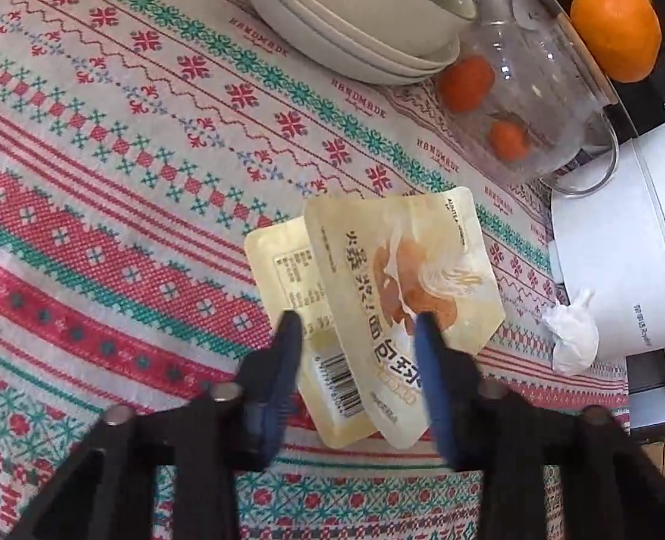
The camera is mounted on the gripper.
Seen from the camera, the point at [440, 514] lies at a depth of 155 millimeters.
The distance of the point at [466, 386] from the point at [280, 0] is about 185 millimeters.
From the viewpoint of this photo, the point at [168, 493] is 96 millimeters away.
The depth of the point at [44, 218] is 93 millimeters.
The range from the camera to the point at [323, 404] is 133 millimeters.
